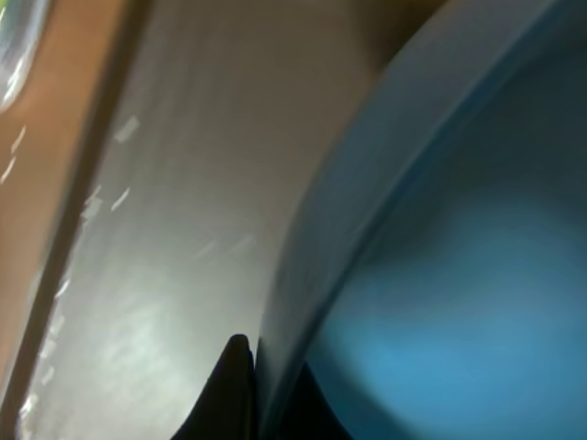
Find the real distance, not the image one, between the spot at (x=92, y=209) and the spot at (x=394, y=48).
22.8 cm

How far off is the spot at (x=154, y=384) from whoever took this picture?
31.5 cm

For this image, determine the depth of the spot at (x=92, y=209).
29.5 cm

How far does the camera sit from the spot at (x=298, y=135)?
29.6 cm

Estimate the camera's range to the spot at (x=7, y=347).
30.6 cm

